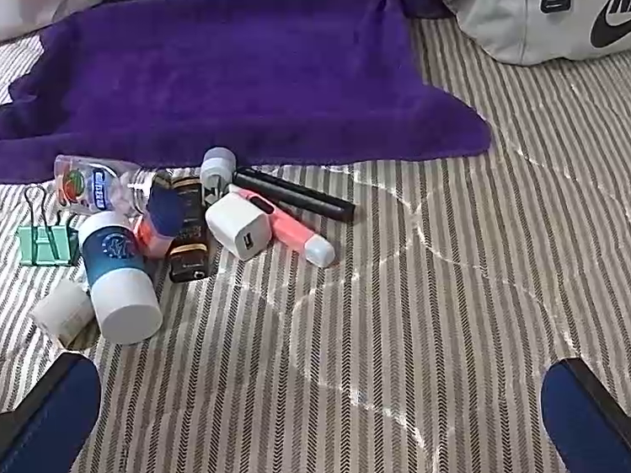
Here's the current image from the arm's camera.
**After rotating this photo by 360 degrees, is the white charger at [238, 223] to the right or left of the white round cap at [122, 296]?**
Right

**Which direction, right or left, is a sideways-moving arm going if it passes over the white charger before the white round cap at [122, 296]?**
Left

